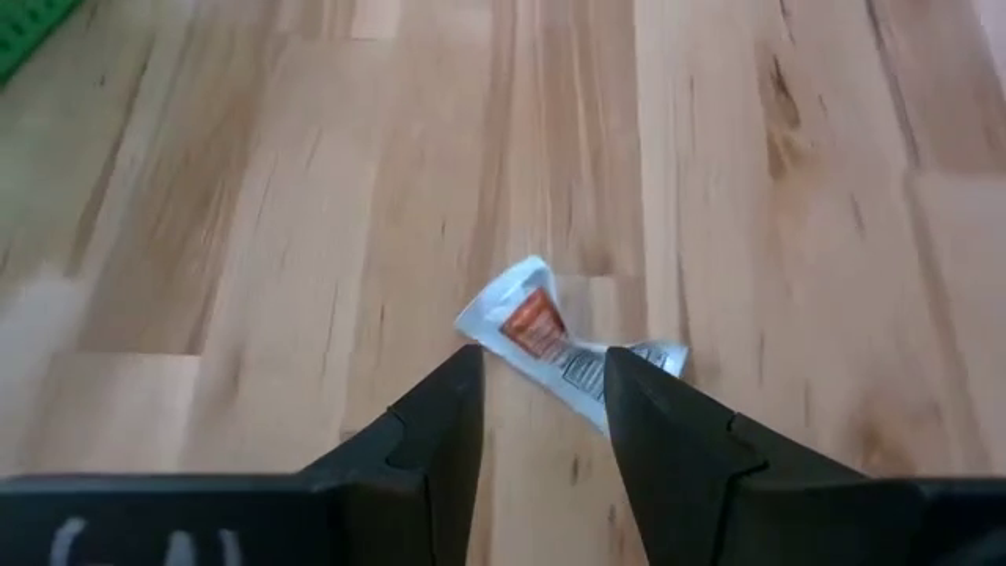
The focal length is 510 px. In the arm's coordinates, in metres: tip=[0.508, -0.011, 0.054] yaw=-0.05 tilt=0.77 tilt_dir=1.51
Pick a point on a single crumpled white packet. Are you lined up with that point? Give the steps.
Single crumpled white packet: pixel (549, 340)
Where the gripper would land, going straight down: (541, 410)
Offset right in the picture ≈ 0.003 m
Offset up in the picture ≈ 0.020 m
Picture right, in the arm's axes = (cos(yaw), sin(yaw)) = (cos(-0.05), sin(-0.05)) = (0.999, -0.050)
Picture up, in the arm's axes = (-sin(yaw), cos(yaw)) = (0.050, 0.999)
Move = offset right · picture right + offset up · picture up = 0.003 · (0.999, -0.050) + 0.020 · (0.050, 0.999) = (0.004, 0.020) m
Goal = tip + move = (0.508, -0.011) + (0.004, 0.020) = (0.512, 0.009) m
Length of the move = √(0.004² + 0.020²) = 0.02040 m
Lined up (within 0.02 m)? 0.02040 ≥ 0.02, so no
